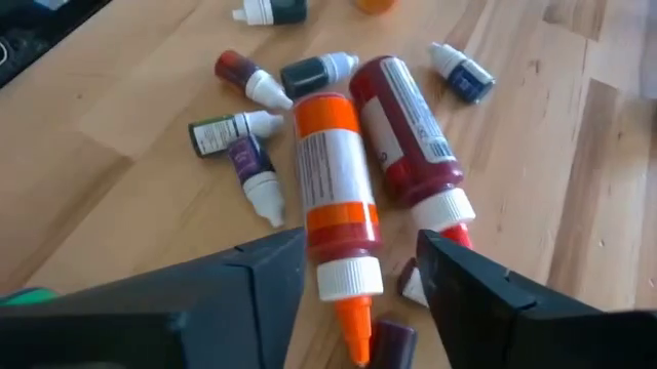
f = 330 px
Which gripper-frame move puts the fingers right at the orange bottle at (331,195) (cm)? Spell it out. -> left: one centimetre, then up: zero centimetres, then forward: four centimetres
